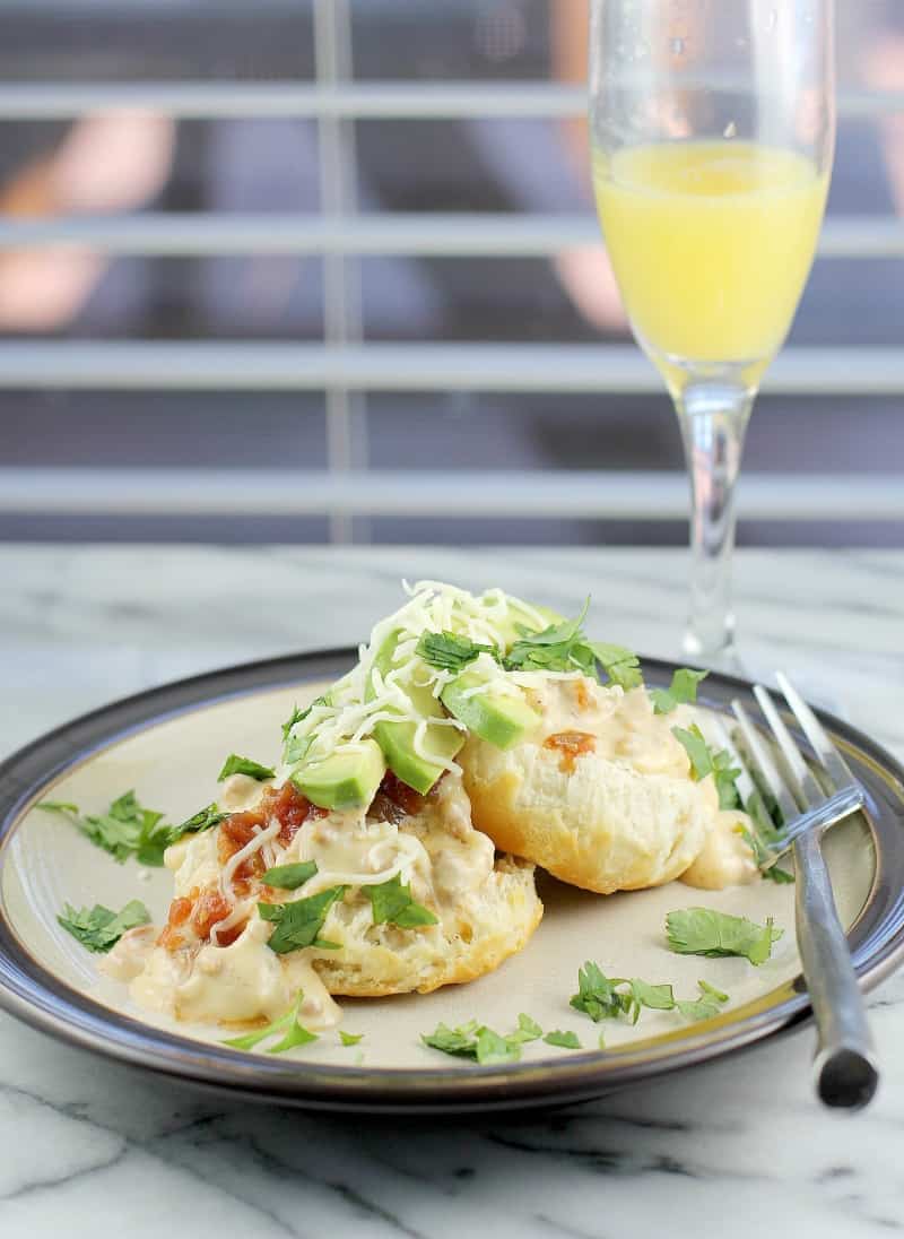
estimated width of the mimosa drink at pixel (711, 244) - 0.060 m
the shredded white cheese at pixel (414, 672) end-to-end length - 0.066 m
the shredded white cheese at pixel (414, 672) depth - 0.594 m
